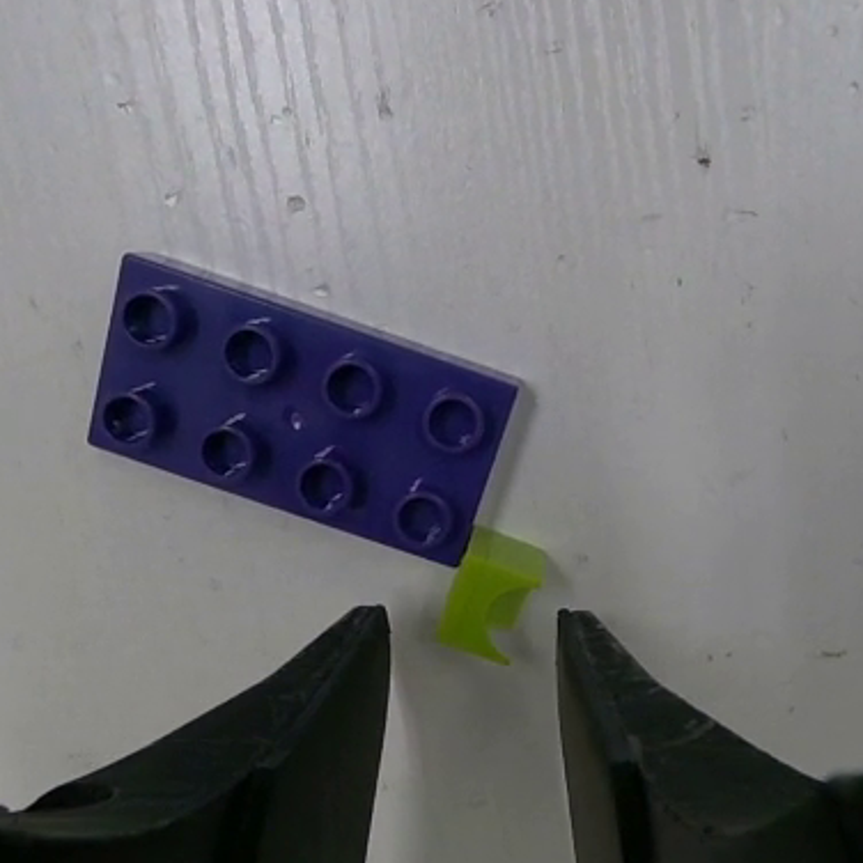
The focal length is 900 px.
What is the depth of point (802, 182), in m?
0.133
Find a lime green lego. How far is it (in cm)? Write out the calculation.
Position in the image: (503, 570)
Edges: (469, 651), (514, 540)
Size in the image = √((514 - 469)² + (651 - 540)²) = 120 px
Real size ≈ 1.9 cm
Distance = focal length · real size / size in the image = 900 · 1.9 / 120 = 14.2 cm
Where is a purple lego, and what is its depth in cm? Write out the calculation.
Position in the image: (274, 402)
Edges: (107, 345), (489, 474)
Size in the image = √((489 - 107)² + (474 - 345)²) = 403 px
Real size ≈ 6.2 cm
Distance = focal length · real size / size in the image = 900 · 6.2 / 403 = 13.8 cm
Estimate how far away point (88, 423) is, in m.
0.151
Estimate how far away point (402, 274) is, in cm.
14.0
